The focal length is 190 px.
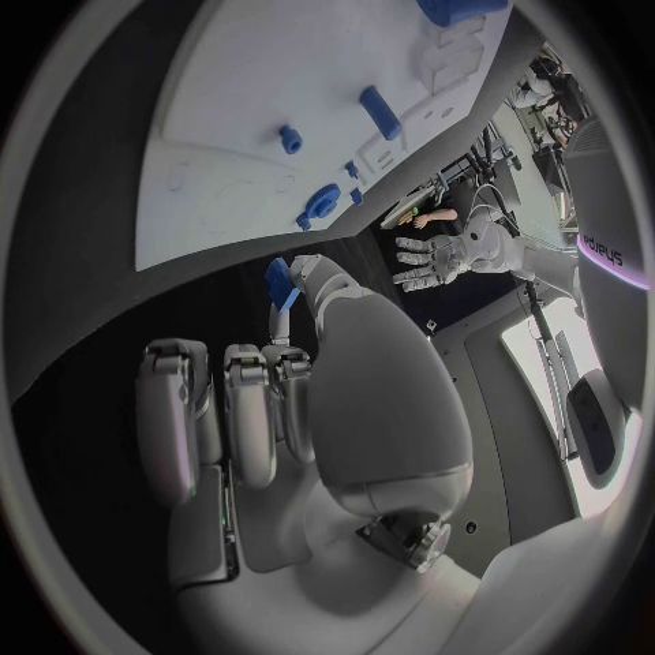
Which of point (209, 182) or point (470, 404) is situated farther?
point (470, 404)

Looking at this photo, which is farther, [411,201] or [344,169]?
[411,201]

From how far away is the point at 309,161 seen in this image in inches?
5.82

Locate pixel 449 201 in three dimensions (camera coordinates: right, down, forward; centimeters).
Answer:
(112.1, -89.7, 125.8)

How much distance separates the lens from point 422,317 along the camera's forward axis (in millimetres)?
2754

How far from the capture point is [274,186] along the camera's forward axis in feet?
0.545

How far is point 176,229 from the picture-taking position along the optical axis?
117 mm

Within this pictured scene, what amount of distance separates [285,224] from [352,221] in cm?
34.8

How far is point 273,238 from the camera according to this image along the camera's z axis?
11.44 inches

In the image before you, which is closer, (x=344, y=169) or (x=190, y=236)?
(x=190, y=236)

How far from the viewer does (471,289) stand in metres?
2.248

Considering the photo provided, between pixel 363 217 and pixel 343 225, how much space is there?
0.366 ft

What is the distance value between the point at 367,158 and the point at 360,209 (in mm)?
280

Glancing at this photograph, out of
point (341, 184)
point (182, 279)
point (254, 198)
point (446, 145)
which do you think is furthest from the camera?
point (446, 145)

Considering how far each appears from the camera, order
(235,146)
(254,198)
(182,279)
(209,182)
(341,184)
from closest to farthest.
(235,146), (209,182), (254,198), (182,279), (341,184)

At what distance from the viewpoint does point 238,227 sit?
0.605ft

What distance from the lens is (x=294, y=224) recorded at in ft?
0.934

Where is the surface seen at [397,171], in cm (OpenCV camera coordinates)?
(17.3, -29.1, 34.8)

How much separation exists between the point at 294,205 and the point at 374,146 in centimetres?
12.4

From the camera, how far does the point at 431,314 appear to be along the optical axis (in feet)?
8.833

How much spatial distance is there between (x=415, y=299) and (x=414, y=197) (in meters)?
1.562

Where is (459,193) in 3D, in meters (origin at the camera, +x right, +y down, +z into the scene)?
(1.162, -0.921, 1.157)

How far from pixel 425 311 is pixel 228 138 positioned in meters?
3.149
